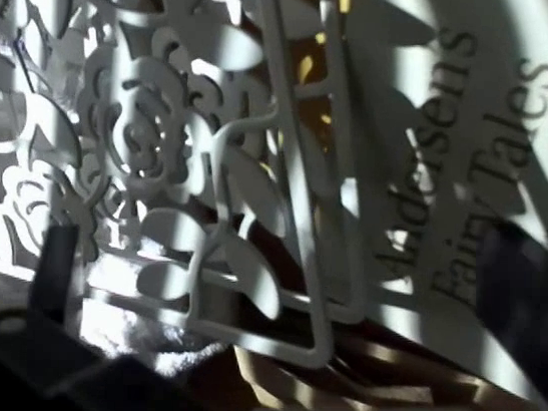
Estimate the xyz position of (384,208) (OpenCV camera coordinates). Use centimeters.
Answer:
(2.9, 0.0, 20.6)

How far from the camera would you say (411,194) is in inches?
7.80

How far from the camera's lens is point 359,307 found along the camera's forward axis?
231mm

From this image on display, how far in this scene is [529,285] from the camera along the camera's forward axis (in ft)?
0.490

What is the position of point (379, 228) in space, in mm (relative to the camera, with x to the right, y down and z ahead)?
(28, 6, 212)

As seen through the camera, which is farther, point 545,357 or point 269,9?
point 269,9

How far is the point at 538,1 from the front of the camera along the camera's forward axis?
15.2 cm

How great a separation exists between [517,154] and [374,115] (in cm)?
3.5

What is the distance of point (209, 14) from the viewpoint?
199 mm

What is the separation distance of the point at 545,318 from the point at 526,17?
0.059 m

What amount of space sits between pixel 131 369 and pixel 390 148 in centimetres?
11.4

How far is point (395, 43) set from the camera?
174 millimetres

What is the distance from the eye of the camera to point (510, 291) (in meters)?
0.156

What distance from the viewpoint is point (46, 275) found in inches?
4.99

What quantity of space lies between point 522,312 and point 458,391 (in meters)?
0.113
